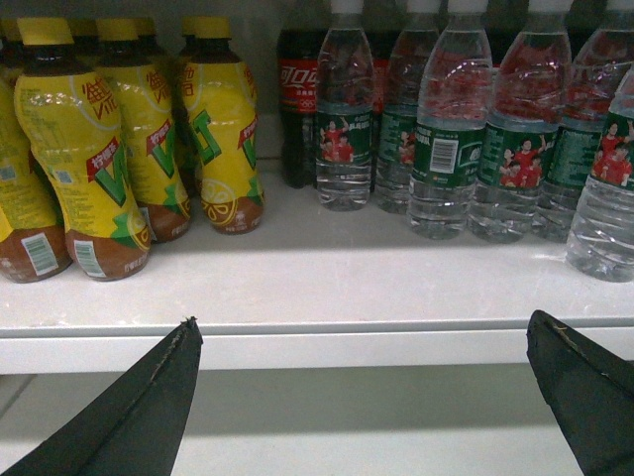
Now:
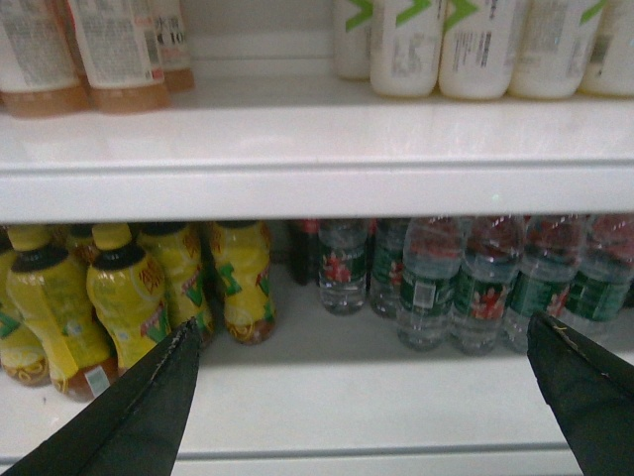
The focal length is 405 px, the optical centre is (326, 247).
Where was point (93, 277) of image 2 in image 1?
[20, 84]
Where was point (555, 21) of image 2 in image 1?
out of view
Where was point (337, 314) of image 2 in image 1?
[337, 211]
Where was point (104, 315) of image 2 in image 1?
[37, 144]
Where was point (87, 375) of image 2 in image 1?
[25, 241]
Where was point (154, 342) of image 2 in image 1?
[107, 194]
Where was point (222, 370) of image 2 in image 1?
[198, 255]
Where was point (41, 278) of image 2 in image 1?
out of view
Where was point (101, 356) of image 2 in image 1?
[44, 220]
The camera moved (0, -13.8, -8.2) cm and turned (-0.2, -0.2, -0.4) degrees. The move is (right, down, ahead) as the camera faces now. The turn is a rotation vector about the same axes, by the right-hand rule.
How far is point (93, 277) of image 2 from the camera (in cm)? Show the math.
Same point in image 1: (20, 84)
Lens distortion: small
Without the rotation = (20, 84) rotated by (0.2, 0.2, 0.4) degrees = (23, 81)
Shift in y = 81 − 277 = -196 px
Pixels from centre = 81 − 247 = -166 px
Depth = (focal length × move down − pixels from centre × move ahead) ÷ shift = (405 × (-13.8) − (-166) × (-8.2)) ÷ (-196) = (-5589 − 1361.2) ÷ (-196) = -6950.2 ÷ (-196) = 35.5 cm
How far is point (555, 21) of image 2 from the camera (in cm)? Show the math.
Same point in image 1: out of view, so can't triangulate
Estimated depth ≈ 33.2 cm
